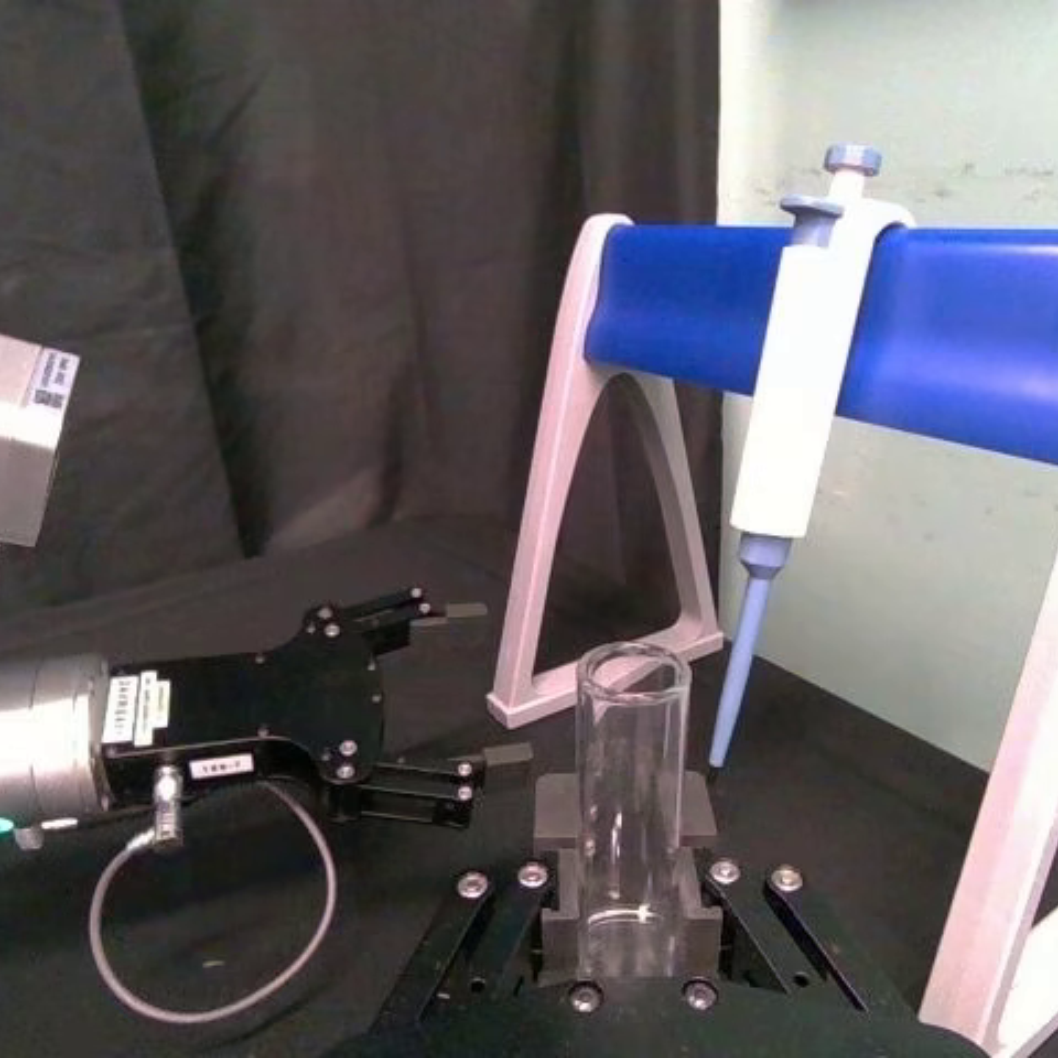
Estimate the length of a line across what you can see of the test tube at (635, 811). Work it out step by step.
Physical size ≈ 1.6 cm
Endpoints: (580, 811), (679, 811)
Size in the image = 679 − 580 = 99 px
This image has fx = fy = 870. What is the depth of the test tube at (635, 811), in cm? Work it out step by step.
Distance = focal length × physical size ÷ size in the image = 870 × 1.6 ÷ 99 = 14.1 cm
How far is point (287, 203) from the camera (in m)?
0.68
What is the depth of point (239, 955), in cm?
35.6
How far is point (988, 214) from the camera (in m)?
0.66
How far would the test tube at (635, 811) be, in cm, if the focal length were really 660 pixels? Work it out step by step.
Distance = focal length × physical size ÷ size in the image = 660 × 1.6 ÷ 99 = 10.7 cm
